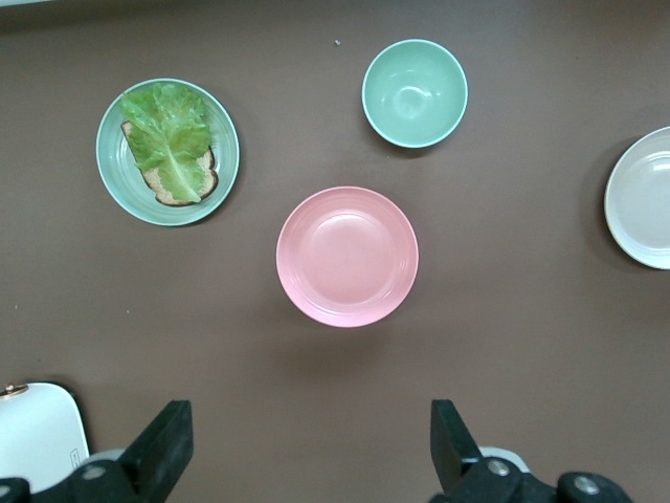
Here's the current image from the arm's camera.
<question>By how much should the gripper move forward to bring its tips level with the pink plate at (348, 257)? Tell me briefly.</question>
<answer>Approx. 421mm.</answer>
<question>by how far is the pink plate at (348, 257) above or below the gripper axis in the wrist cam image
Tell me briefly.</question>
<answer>The pink plate at (348, 257) is 24mm up.</answer>
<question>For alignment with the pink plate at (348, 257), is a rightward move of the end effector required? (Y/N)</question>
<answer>Y</answer>
